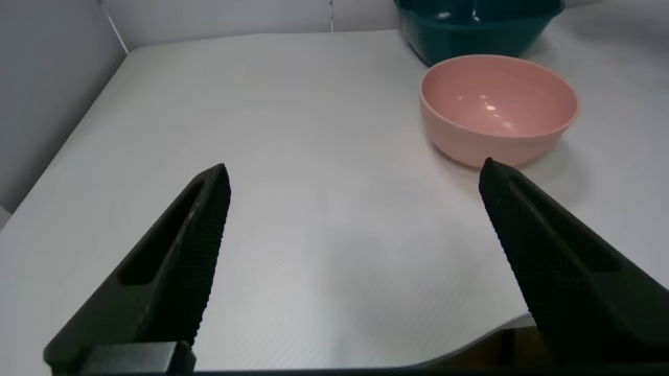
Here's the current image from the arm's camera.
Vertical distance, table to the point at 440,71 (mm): 64
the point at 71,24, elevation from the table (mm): 86
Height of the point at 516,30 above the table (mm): 74
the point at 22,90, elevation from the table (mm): 66
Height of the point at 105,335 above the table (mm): 202
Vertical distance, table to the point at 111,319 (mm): 201
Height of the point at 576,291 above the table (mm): 192
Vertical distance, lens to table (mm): 264
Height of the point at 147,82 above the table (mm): 0
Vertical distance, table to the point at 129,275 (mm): 199
